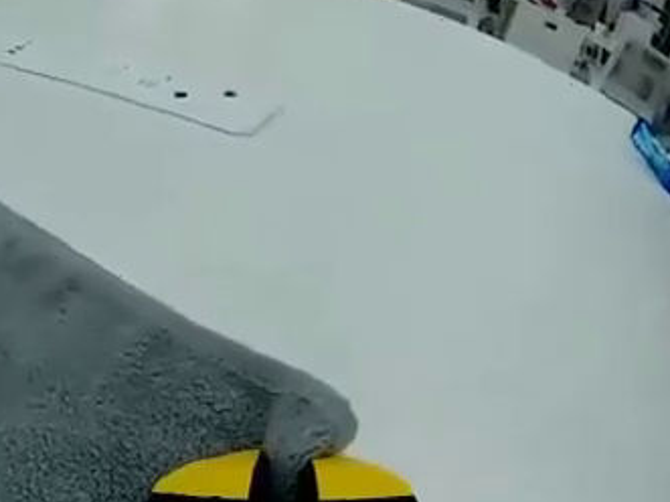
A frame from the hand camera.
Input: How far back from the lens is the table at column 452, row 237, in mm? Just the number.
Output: 223
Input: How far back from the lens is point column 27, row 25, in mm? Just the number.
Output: 325
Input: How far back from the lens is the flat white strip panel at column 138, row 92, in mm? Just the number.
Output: 255
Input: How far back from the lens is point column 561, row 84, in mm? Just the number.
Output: 586
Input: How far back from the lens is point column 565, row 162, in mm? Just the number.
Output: 348
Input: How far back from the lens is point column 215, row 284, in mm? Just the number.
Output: 164
